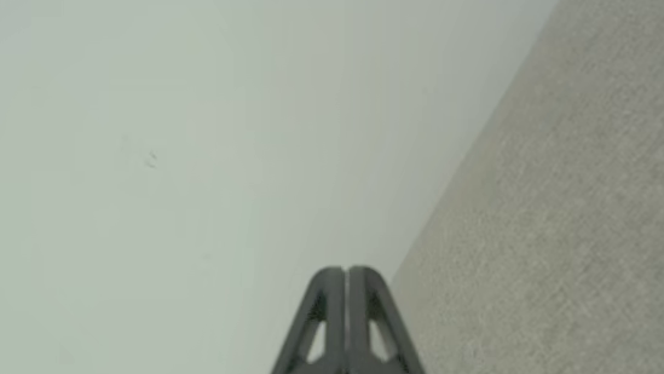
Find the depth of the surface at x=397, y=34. 23.3 inches
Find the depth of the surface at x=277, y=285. 28.8 inches
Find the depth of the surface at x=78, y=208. 26.1 inches
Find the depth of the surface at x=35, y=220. 26.0 inches
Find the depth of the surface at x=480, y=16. 22.9 inches
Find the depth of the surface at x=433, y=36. 23.3 inches
